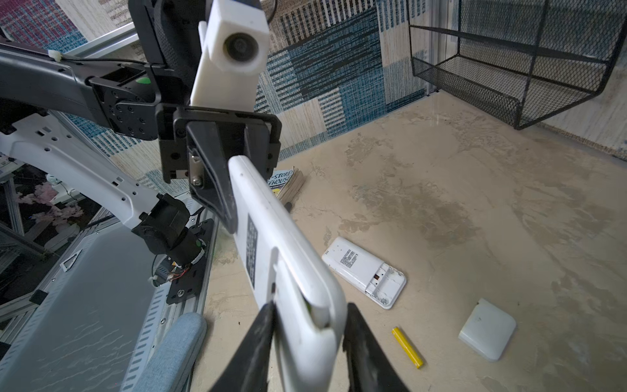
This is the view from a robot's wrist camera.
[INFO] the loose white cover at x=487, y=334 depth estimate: 24.4 cm.
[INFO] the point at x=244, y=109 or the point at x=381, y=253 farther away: The point at x=381, y=253.
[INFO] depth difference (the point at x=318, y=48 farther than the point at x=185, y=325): 24.5 cm.
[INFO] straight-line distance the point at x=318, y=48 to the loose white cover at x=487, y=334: 65.1 cm.
